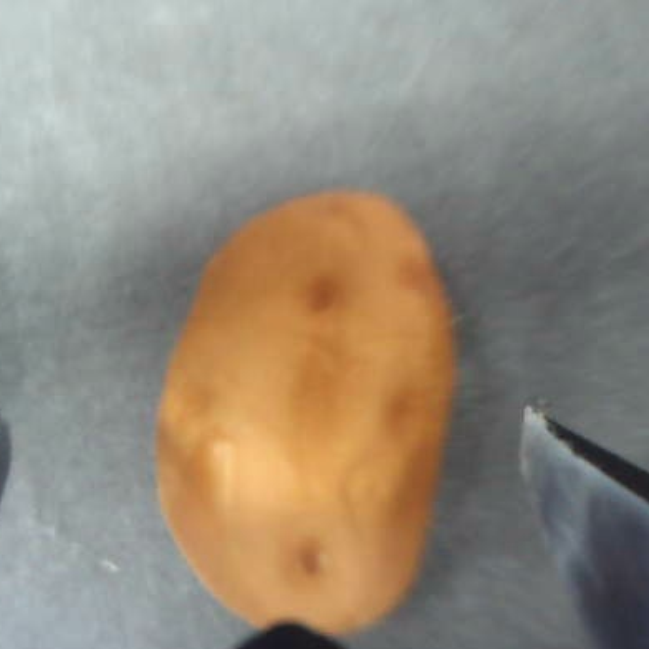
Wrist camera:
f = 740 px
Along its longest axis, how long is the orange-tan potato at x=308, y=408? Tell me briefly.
That's around 3.7 inches.
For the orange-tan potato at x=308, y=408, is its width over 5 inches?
no
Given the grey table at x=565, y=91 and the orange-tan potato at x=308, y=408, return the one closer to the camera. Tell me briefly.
It's the orange-tan potato.
